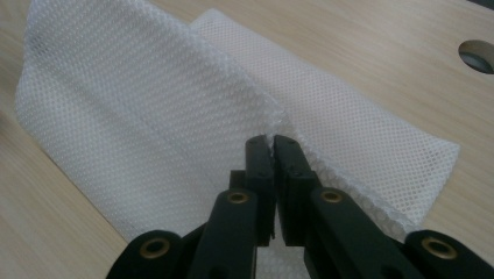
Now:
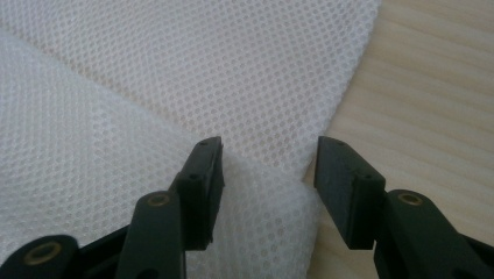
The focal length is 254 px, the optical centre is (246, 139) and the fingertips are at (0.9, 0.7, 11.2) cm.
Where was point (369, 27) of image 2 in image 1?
[449, 170]
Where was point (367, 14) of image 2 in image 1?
[449, 162]
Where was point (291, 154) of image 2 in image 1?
[409, 217]
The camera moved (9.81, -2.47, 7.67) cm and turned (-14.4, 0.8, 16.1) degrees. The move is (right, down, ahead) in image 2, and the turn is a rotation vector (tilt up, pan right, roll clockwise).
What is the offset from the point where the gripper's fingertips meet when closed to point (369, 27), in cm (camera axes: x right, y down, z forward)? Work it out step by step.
Match in image 1: (449, 170)
Lens distortion: small
With the camera's turn undone = (449, 170) rotated by (14.4, -0.8, -16.1) degrees = (441, 48)
Shift in x = 441 − 369 = 72 px
Pixels from centre = 441 − 246 = 195 px
Depth = (focal length × move right − pixels from centre × move ahead) / shift = (254 × 9.81 − 195 × 7.67) / 72 = (2491.74 − 1495.65) / 72 = 996.09 / 72 = 13.8 cm
Right of the camera ≈ 6.8 cm
Down from the camera ≈ -6.2 cm
Offset = (right, down, depth) − fingertips = (6.8, -6.2, 13.8) − (0.9, 0.7, 11.2) = (5.9, -6.9, 2.6) cm
Between the fingers? no
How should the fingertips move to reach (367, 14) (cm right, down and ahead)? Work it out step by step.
Match in image 1: (449, 162)
Lens distortion: small
With the camera's turn undone = (449, 162) rotated by (14.4, -0.8, -16.1) degrees = (440, 40)
Shift in x = 440 − 367 = 73 px
Pixels from centre = 440 − 246 = 194 px
Depth = (focal length × move right − pixels from centre × move ahead) / shift = (254 × 9.81 − 194 × 7.67) / 73 = (2491.74 − 1487.98) / 73 = 1003.76 / 73 = 13.8 cm
Right of the camera = (x − centre x) × depth / focal length = (367 − 246) × 13.8 / 254 = 6.6 cm
Down from the camera = (y − centre y) × depth / focal length = (14 − 139) × 13.8 / 254 = -6.8 cm
Offset = (right, down, depth) − fingertips = (6.6, -6.8, 13.8) − (0.9, 0.7, 11.2) = (5.7, -7.5, 2.6) cm
Between the fingers? no
